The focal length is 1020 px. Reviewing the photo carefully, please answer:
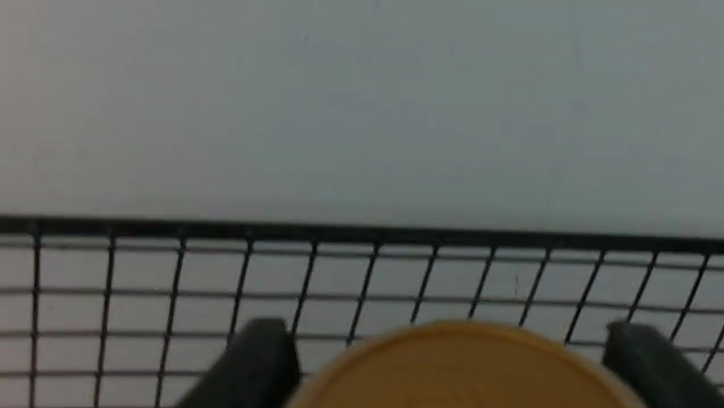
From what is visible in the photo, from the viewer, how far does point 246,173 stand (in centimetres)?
36.5

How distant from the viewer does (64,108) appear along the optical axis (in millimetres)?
337

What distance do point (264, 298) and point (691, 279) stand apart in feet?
0.600

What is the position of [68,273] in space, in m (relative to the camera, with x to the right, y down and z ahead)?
(-0.106, 0.025, 0.384)

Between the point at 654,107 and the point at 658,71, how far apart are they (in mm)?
17

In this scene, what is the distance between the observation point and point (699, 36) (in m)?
0.351

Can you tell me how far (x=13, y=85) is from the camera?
12.95 inches

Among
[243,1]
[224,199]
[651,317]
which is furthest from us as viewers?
[651,317]

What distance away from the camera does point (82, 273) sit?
38.5cm

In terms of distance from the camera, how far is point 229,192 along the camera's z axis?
0.370 meters

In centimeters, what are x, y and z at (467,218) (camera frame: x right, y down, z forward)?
(4.1, 0.6, 39.7)

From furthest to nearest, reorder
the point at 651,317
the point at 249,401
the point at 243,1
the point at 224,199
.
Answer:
the point at 651,317
the point at 224,199
the point at 243,1
the point at 249,401

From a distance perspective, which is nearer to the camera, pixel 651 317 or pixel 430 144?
pixel 430 144

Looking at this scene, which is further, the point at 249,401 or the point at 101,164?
the point at 101,164

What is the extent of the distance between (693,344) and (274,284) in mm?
203

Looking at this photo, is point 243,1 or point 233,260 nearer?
point 243,1

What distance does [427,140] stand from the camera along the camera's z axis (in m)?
0.366

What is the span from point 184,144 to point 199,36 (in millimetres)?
44

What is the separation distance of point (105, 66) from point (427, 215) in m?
0.133

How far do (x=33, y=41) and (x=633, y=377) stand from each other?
0.858 ft

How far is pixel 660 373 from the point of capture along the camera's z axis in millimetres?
100

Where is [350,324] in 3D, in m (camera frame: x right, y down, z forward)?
(-0.004, 0.049, 0.421)

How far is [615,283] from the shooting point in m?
0.434
